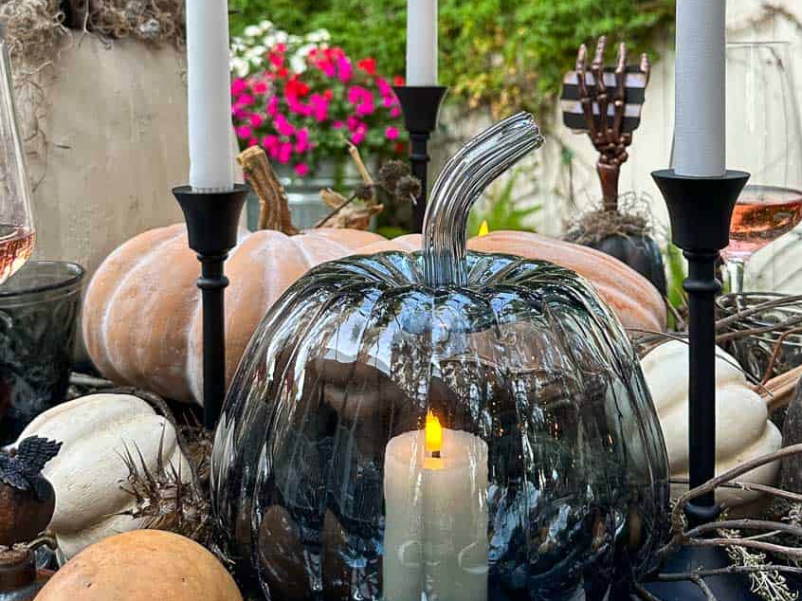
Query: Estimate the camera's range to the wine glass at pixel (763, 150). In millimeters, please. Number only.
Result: 824
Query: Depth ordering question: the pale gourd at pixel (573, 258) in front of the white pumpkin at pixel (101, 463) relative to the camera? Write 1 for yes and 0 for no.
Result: 0
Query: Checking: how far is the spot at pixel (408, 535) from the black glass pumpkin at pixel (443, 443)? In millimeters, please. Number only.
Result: 37
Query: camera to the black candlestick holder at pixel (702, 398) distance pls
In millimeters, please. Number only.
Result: 668
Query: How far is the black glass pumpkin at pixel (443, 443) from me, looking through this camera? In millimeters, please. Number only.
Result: 587
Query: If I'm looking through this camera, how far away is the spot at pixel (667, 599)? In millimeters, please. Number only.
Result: 654
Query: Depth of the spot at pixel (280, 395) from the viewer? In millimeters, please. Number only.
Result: 619
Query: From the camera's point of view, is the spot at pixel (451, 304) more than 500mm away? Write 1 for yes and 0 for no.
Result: 1
